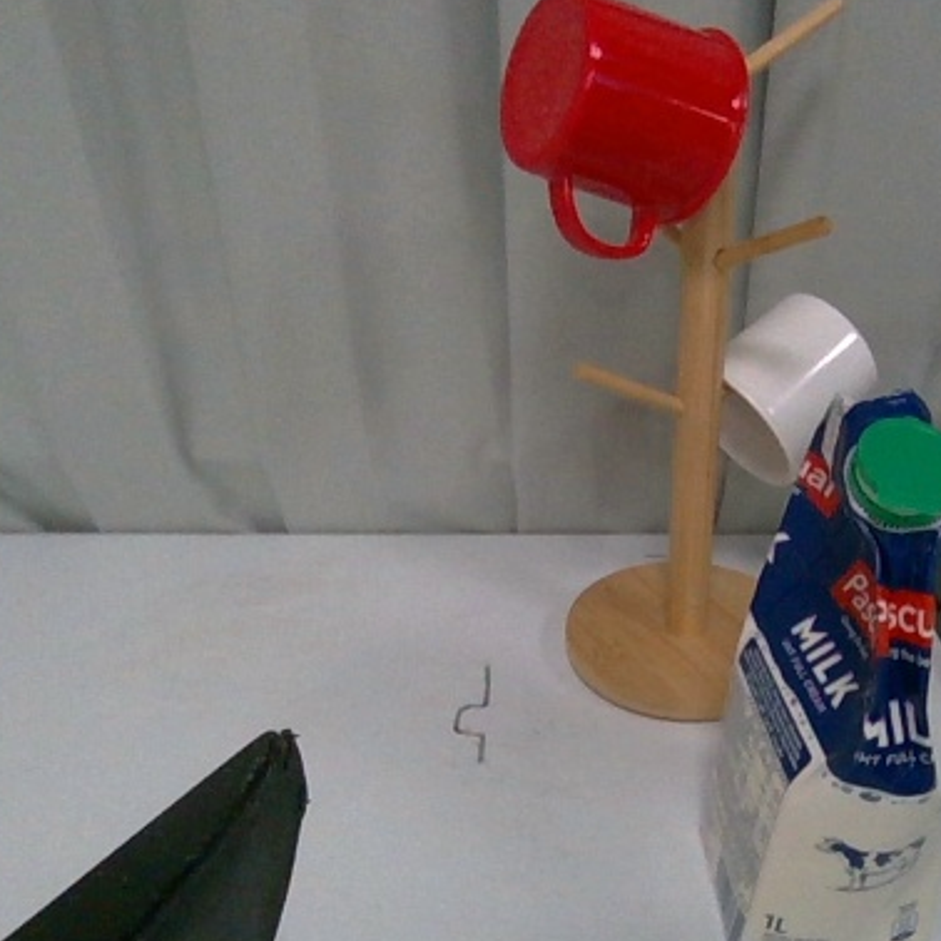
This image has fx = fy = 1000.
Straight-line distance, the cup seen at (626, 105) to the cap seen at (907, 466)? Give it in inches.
6.5 in
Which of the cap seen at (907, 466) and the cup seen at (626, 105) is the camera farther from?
The cup
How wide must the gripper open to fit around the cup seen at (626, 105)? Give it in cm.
8.9 cm
